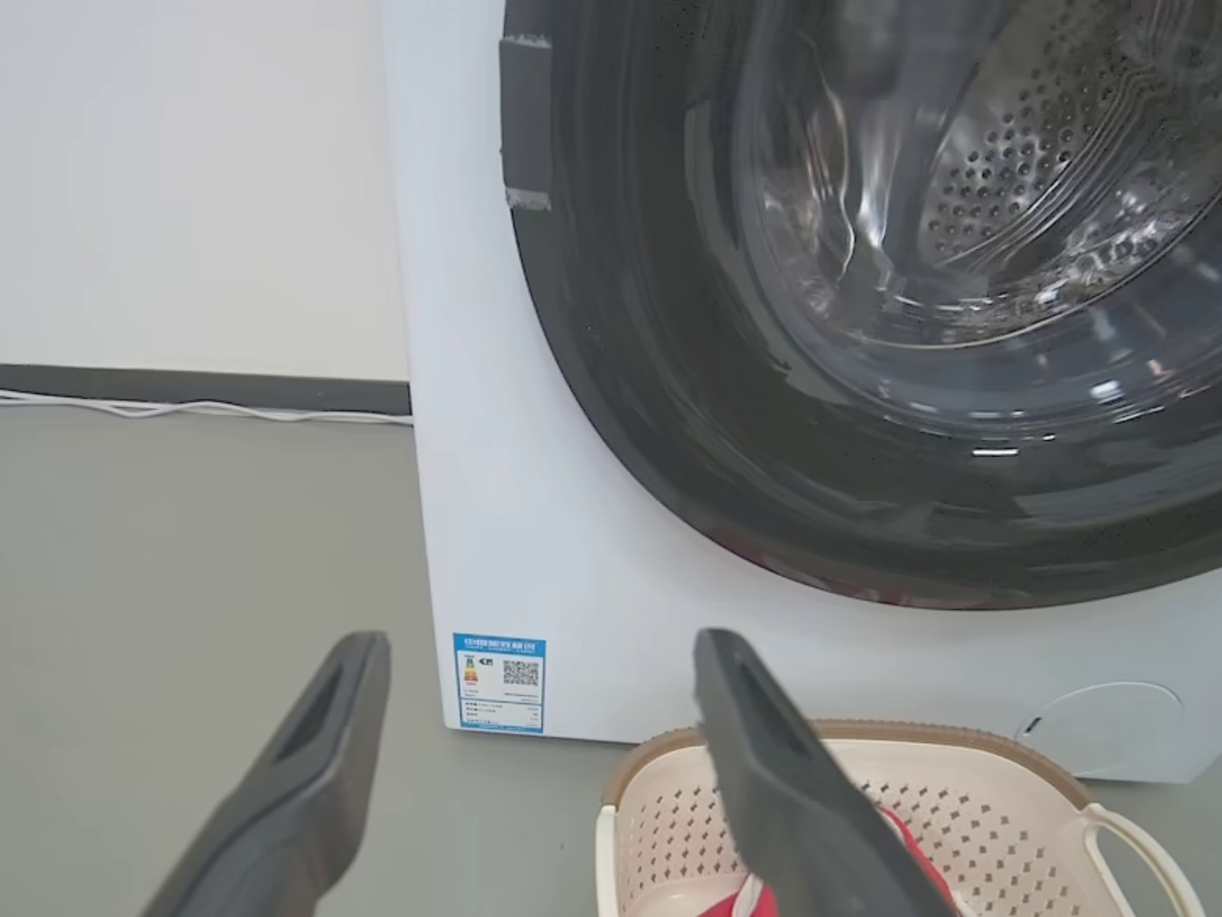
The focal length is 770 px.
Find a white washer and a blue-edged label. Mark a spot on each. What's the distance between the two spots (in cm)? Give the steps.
White washer: pixel (1128, 678), depth ≈ 52.5 cm
Blue-edged label: pixel (503, 662), depth ≈ 58.2 cm
Offset across the image ≈ 43.8 cm
Depth offset = 58.2 - 52.5 = 5.7 cm
Distance = √(offset across the image² + depth offset²) = √(43.8² + 5.7²) = 44.2 cm
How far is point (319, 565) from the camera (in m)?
0.822
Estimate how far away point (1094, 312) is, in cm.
39.7
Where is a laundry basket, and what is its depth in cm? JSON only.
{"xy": [1003, 819], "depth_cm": 49.4}
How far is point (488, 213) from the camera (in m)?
0.361
